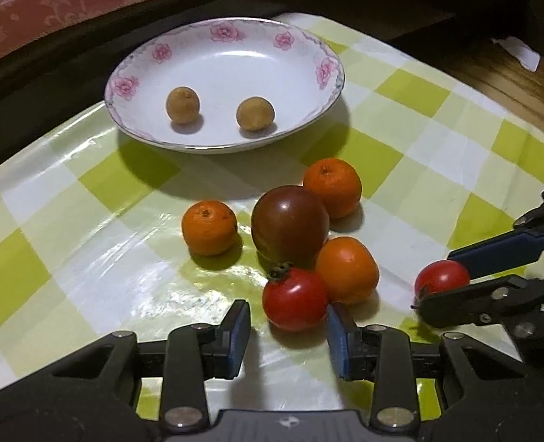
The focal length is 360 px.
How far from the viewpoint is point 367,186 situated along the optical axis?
22.9 centimetres

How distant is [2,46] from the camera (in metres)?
0.202

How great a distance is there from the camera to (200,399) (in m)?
0.065

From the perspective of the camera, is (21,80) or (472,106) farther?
(472,106)

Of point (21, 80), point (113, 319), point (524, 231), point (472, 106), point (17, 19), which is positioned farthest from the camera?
point (472, 106)

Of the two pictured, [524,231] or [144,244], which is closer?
[524,231]

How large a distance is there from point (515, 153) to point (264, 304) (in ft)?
0.790

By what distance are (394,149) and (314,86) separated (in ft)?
0.266

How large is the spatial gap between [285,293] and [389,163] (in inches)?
5.30

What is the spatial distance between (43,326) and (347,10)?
1.673ft

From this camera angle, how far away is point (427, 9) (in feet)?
1.970

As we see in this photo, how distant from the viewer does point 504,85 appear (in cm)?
83.9

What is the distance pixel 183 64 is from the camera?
300mm

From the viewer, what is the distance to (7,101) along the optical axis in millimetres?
222

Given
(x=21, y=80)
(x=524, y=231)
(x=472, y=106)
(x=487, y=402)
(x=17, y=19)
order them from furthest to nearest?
1. (x=472, y=106)
2. (x=21, y=80)
3. (x=17, y=19)
4. (x=524, y=231)
5. (x=487, y=402)

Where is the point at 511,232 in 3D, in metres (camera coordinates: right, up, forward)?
(0.112, -0.005, 0.143)

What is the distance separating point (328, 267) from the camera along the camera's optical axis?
6.72 inches

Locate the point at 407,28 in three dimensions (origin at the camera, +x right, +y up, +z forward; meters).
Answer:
(0.255, 0.371, 0.589)

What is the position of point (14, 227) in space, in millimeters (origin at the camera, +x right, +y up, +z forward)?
(-179, -3, 205)

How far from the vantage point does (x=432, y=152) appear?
24.8 centimetres

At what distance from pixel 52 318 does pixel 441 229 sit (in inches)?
9.28

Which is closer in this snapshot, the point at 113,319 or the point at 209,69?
the point at 113,319

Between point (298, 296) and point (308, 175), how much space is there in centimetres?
7.7
